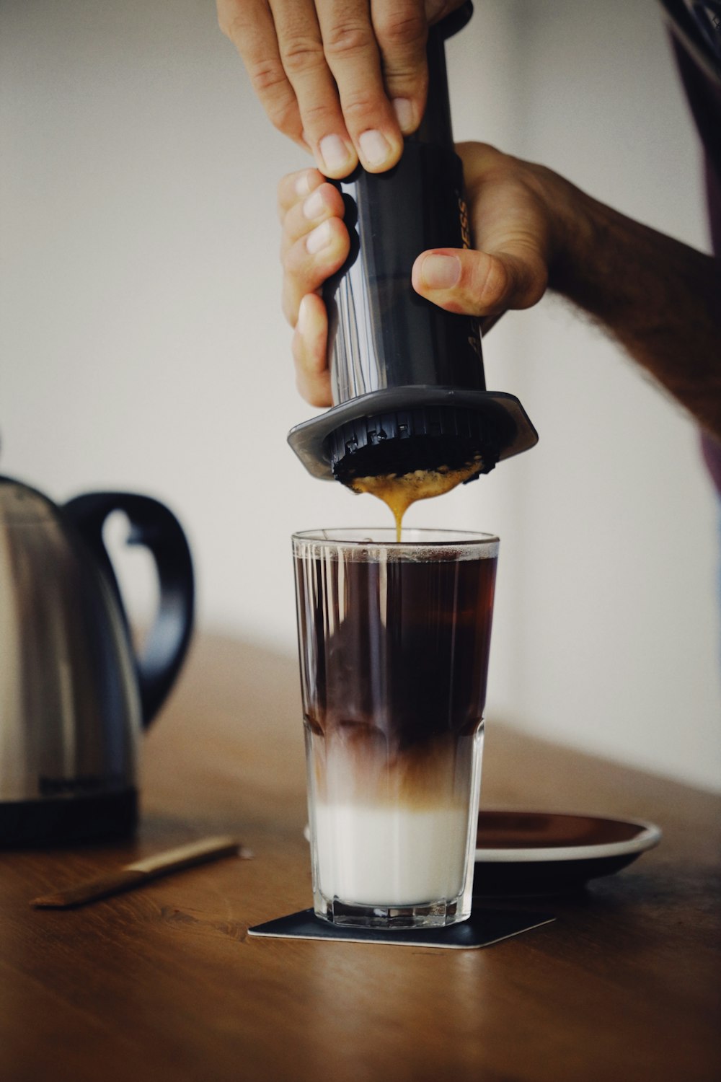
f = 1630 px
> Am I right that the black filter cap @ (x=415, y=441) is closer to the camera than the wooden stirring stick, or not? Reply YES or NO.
YES
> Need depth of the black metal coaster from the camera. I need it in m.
Estimated at 0.629 m.
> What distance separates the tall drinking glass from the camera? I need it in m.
Roughly 0.641 m.
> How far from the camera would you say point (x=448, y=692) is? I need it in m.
Somewhere near 0.647 m.
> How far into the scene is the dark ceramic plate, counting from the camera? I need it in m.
0.665 m from the camera.
